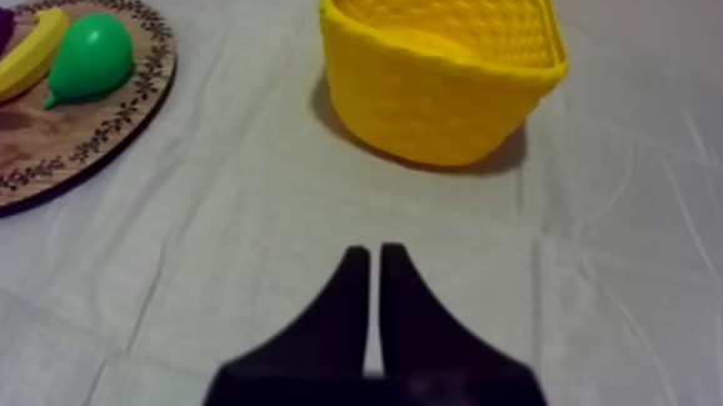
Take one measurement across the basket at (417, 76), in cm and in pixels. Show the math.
Real size ~ 16.1 cm
Edge pixels: (320, 8), (543, 95)
Size in pixels = sqrt((543 - 320)**2 + (95 - 8)**2) = 239 px
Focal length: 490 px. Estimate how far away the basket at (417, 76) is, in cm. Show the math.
Depth = focal length * real size / size in pixels = 490 * 16.1 / 239 = 33.0 cm
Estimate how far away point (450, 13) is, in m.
0.486
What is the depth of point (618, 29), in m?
0.616
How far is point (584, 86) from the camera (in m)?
0.517
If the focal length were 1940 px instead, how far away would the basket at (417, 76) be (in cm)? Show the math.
Depth = focal length * real size / size in pixels = 1940 * 16.1 / 239 = 130.7 cm
